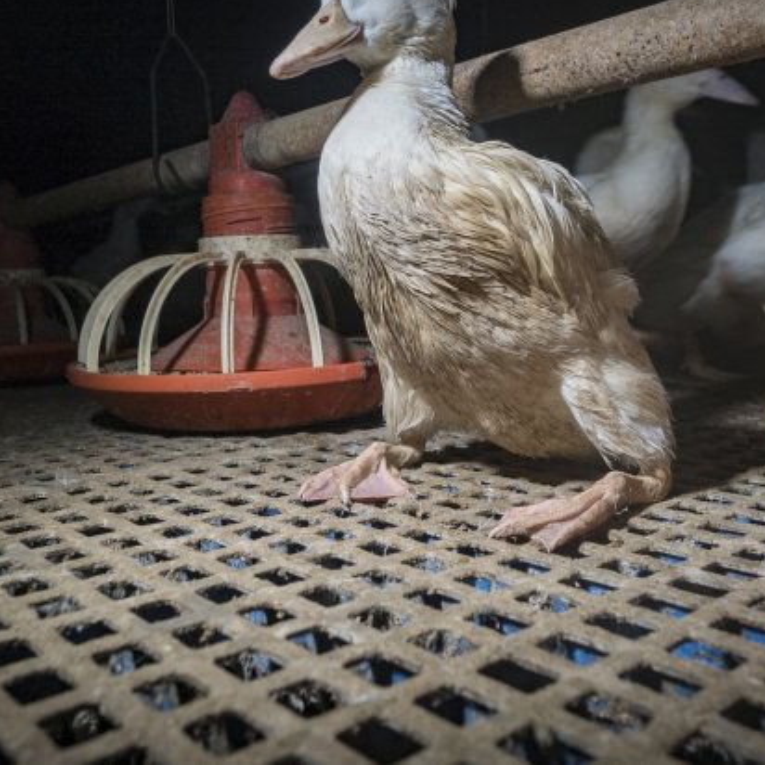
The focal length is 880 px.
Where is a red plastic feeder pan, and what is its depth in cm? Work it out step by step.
Pixel: (238, 324)
Endpoints: (208, 427), (257, 104)
Apparent span = √((257 - 208)² + (427 - 104)²) = 327 px
True span ≈ 36.6 cm
Distance = focal length × true span / apparent span = 880 × 36.6 / 327 = 98.5 cm
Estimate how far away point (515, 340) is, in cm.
68.3
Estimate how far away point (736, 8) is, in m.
0.72
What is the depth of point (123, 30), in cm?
172.1
